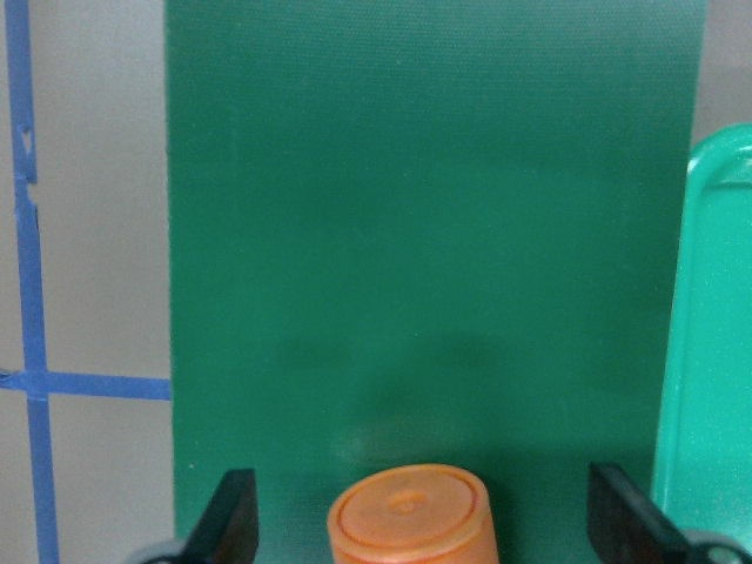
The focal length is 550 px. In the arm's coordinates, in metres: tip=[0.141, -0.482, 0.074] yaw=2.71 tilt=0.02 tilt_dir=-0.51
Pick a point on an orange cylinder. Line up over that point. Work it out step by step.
Orange cylinder: at (424, 514)
Spot straight below the gripper: (416, 460)
Error right in the image: about 0.001 m
Error up in the image: about -0.007 m
Image right, in the arm's axes = (cos(yaw), sin(yaw)) = (cos(2.71), sin(2.71)) = (-0.908, 0.418)
Image up, in the arm's axes = (-sin(yaw), cos(yaw)) = (-0.418, -0.908)
Move = error right * image right + error up * image up = 0.001 * (-0.908, 0.418) + (-0.007) * (-0.418, -0.908) = (0.002, 0.007) m
Goal = tip + move = (0.141, -0.482) + (0.002, 0.007) = (0.143, -0.475) m
Length of the move = sqrt(0.002^2 + 0.007^2) = 0.007 m
Lined up to begin with (within 0.02 m)? 0.007 < 0.02, so yes
